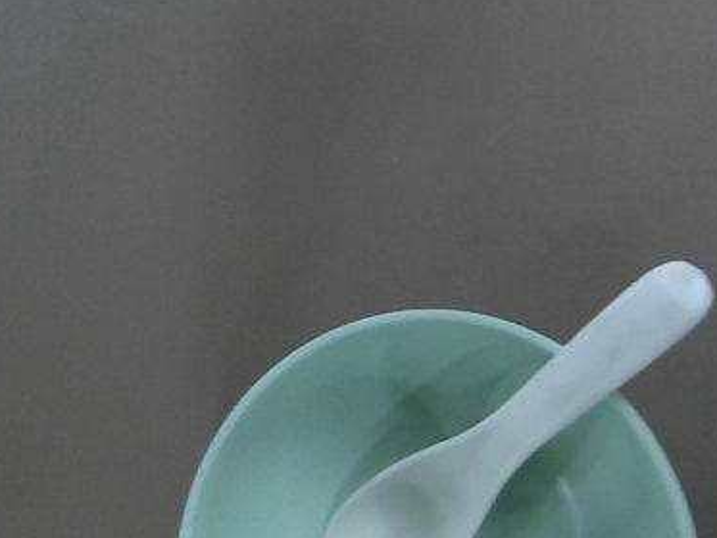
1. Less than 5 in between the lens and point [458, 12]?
No
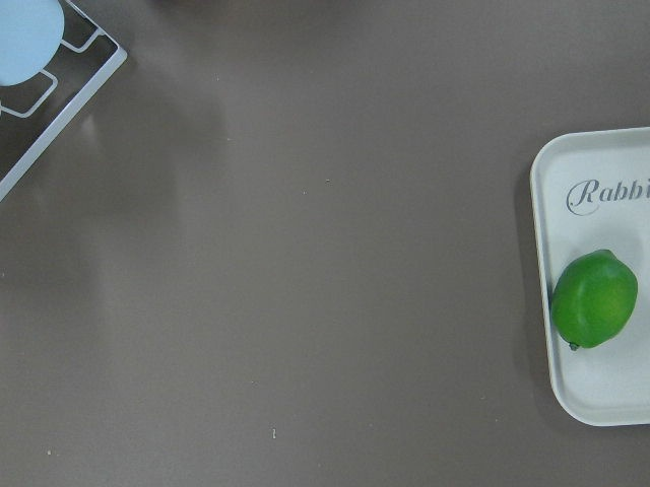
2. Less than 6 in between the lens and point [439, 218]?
No
